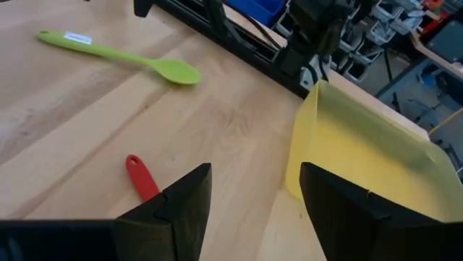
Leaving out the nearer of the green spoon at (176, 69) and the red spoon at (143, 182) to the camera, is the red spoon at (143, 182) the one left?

no

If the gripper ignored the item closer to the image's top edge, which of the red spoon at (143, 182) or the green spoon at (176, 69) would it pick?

the red spoon

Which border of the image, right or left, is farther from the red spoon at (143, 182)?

right

